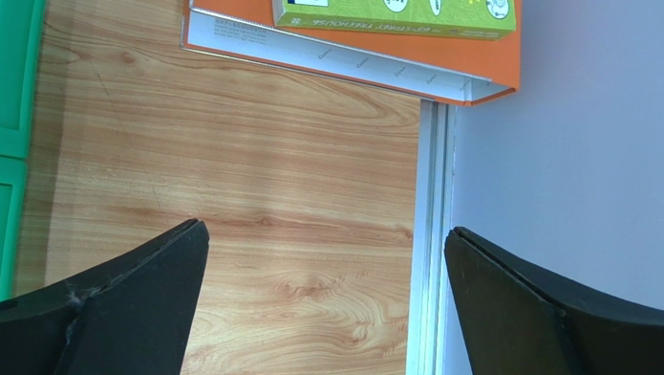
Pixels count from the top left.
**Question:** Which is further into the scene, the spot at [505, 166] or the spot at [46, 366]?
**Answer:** the spot at [505, 166]

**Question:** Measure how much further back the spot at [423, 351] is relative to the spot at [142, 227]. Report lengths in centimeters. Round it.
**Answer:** roughly 11 cm

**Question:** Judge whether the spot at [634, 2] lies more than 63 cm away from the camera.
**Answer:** no

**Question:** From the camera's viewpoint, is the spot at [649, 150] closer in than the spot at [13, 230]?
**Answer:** no

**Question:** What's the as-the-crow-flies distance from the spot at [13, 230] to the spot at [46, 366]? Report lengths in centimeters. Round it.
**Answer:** roughly 23 cm

